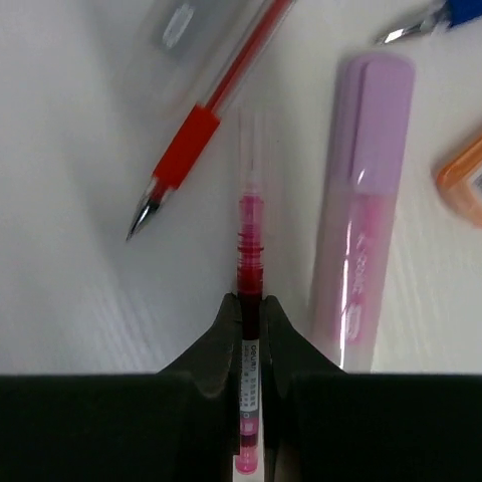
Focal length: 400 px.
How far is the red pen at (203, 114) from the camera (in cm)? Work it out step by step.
True span ~ 1.0 cm
Opposite edges: (193, 108), (219, 125)
Span in pixels = sqrt((219 - 193)**2 + (125 - 108)**2) = 31 px
Distance = focal length * true span / span in pixels = 400 * 1.0 / 31 = 12.9 cm
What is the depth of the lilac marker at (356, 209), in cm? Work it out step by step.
True span ~ 2.4 cm
Opposite edges: (324, 205), (394, 215)
Span in pixels = sqrt((394 - 324)**2 + (215 - 205)**2) = 71 px
Distance = focal length * true span / span in pixels = 400 * 2.4 / 71 = 13.5 cm
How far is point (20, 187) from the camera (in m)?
0.141
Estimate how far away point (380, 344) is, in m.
0.156
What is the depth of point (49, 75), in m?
0.134
